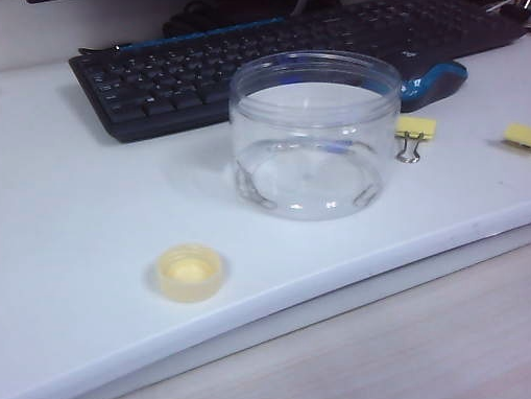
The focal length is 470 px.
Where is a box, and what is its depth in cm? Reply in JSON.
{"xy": [315, 134], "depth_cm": 25.8}
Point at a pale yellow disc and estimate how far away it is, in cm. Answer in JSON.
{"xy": [189, 273], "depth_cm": 24.1}
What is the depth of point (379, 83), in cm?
28.7
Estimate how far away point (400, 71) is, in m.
0.369
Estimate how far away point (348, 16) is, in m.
0.488
